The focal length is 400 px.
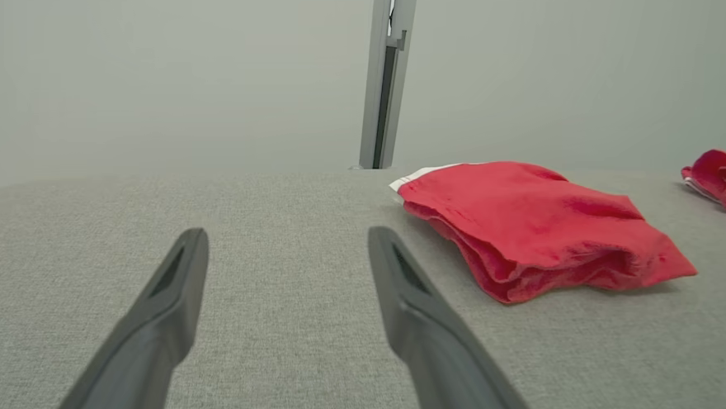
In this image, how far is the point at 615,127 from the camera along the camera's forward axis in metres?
0.926

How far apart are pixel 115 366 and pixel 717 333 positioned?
14.16 inches

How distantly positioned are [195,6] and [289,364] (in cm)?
66.1

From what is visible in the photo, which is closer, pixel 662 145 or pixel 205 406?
pixel 205 406

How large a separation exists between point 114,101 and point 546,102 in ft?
2.761

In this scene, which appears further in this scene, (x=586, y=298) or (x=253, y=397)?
(x=586, y=298)

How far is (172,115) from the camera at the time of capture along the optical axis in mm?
736

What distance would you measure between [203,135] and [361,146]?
32.2 centimetres

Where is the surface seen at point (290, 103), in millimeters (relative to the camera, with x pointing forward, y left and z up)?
(776, 141, 195)

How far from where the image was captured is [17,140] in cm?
68.6

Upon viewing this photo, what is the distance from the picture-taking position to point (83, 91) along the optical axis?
0.677 meters

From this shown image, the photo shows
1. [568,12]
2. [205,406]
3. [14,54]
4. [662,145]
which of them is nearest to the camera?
[205,406]

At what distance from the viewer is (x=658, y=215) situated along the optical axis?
0.445 m

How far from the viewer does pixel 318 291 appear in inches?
11.11

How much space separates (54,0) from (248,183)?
528 mm

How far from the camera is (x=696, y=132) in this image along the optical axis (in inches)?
37.98

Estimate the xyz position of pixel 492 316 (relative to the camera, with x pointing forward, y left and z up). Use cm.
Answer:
(28.1, -8.3, -7.4)

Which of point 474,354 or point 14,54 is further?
point 14,54

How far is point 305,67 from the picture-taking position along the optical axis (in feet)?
2.465

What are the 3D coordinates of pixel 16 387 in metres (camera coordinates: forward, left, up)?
(0.191, 0.190, -0.102)

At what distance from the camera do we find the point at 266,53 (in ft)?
2.377

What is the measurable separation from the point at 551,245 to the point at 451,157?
0.603 meters

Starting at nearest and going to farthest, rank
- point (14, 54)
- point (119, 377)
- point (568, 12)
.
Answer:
point (119, 377) → point (14, 54) → point (568, 12)
